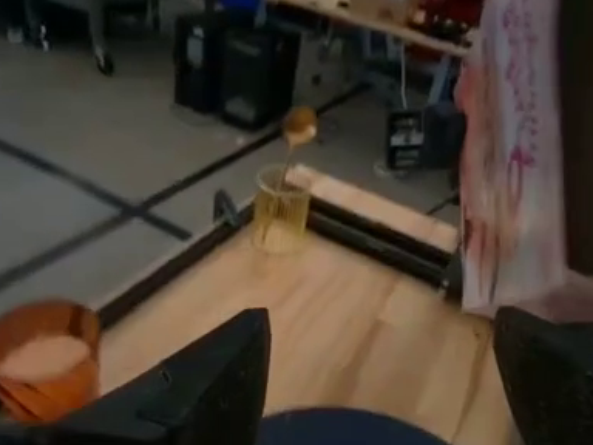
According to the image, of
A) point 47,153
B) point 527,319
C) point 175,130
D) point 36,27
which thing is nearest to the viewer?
point 527,319

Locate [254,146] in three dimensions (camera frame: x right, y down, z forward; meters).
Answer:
(-0.235, -0.436, 2.930)

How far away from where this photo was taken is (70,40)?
3.865 metres

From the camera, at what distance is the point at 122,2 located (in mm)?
3692

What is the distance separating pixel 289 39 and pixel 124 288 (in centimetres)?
265.5

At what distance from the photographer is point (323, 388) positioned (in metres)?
0.543

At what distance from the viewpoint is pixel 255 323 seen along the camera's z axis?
0.310 feet

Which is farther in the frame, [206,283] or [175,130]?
[175,130]

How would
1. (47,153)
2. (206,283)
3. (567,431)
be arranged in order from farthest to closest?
(47,153) > (206,283) > (567,431)

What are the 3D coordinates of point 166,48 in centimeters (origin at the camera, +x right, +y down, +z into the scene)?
(-99.4, -133.7, 402.5)

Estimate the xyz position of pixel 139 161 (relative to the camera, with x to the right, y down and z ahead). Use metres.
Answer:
(-0.770, -0.300, 2.579)

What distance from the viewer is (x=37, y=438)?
3.8 cm

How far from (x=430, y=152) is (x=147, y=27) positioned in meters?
4.163

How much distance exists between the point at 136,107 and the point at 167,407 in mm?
3271

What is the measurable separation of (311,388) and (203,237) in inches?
10.94

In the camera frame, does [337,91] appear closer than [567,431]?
No

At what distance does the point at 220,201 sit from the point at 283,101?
2522 mm

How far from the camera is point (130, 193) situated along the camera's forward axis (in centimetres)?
232.4

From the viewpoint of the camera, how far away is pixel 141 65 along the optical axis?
12.041ft

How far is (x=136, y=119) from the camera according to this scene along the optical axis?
9.772 ft

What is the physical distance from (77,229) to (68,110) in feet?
3.814

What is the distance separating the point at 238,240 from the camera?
29.50 inches

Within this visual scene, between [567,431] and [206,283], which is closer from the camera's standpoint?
[567,431]
